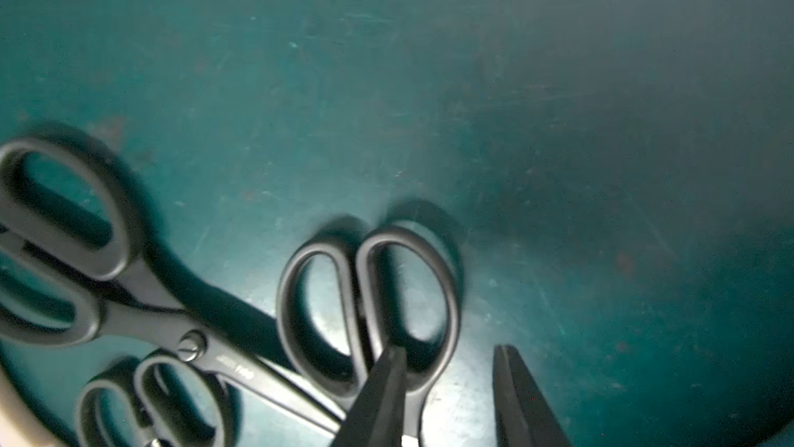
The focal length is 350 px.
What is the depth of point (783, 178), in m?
0.13
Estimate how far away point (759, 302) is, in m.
0.13
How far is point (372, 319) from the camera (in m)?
0.13
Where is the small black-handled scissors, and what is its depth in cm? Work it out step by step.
Location: (159, 424)
Opposite edges: (75, 422), (232, 422)
Size in pixels = 232 - 75 = 157 px
Actual size ≈ 6.4 cm
Depth = focal length · actual size / size in pixels = 350 · 6.4 / 157 = 14.3 cm
